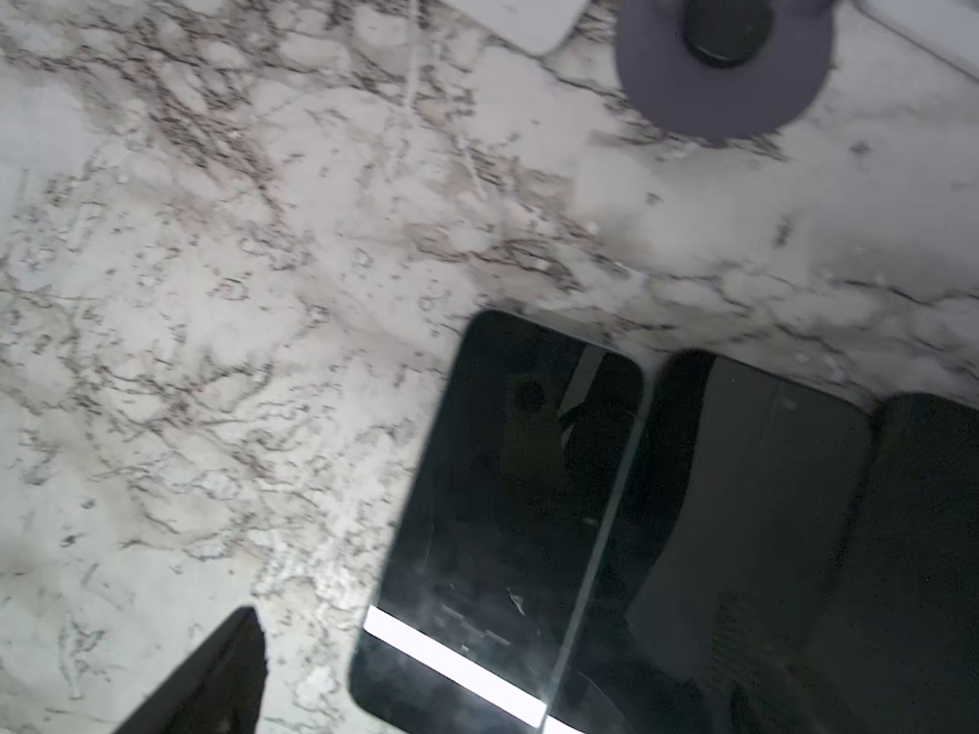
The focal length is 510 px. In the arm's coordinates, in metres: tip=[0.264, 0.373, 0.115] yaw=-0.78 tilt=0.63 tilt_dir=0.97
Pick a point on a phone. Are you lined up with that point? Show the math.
Phone: pixel (472, 615)
Where the gripper would land if lowered vertically: (488, 537)
Error right in the picture ≈ -0.006 m
Error up in the picture ≈ -0.025 m
Picture right, in the arm's axes = (cos(yaw), sin(yaw)) = (cos(-0.78), sin(-0.78)) = (0.711, -0.703)
Picture up, in the arm's axes = (-sin(yaw), cos(yaw)) = (0.703, 0.711)
Move = error right × picture right + error up × picture up = -0.006 × (0.711, -0.703) + (-0.025) × (0.703, 0.711) = (-0.022, -0.014) m
New position = tip + move = (0.264, 0.373) + (-0.022, -0.014) = (0.242, 0.359) m
Distance to move = √((-0.022)² + (-0.014)²) = 0.026 m
Lined up (within 0.02 m)? 0.026 ≥ 0.02, so no
